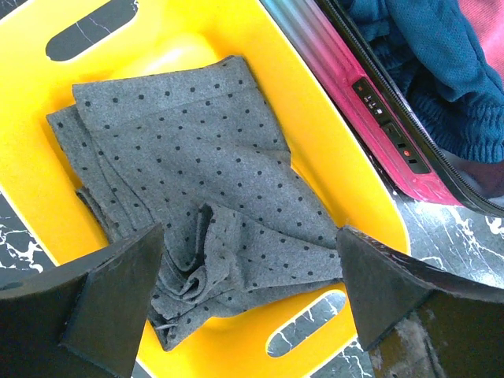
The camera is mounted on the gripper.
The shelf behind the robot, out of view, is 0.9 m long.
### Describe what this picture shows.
A dark grey speckled cloth lies loosely folded in a yellow container with cut-out handles, beside a pink case with a black edge and some blue and pink fabric on a dark speckled surface, with dark gripper fingers at the bottom.

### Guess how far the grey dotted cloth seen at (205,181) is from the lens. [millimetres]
289 millimeters

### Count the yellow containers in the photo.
One yellow container.

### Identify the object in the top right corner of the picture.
It is a bunched-up pile of fabric, mostly blue with some pink.

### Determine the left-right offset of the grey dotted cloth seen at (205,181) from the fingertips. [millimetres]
left 43 millimeters

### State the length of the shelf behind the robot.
The shelf behind the robot is 0.9 m long.

